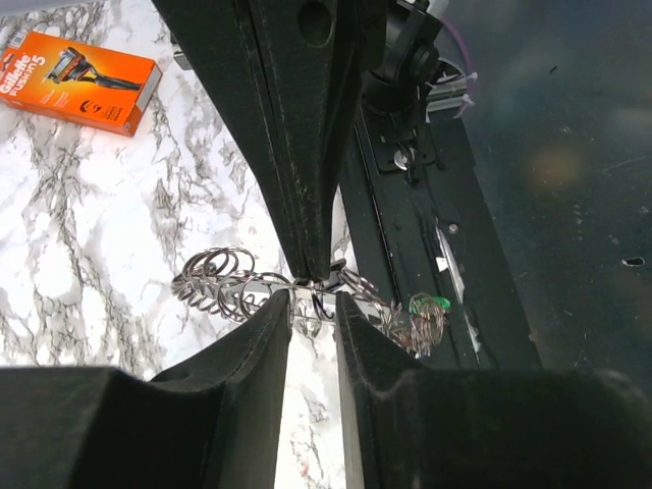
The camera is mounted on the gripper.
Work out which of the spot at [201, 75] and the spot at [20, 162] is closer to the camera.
The nearer to the camera, of the spot at [201, 75] and the spot at [20, 162], is the spot at [201, 75].
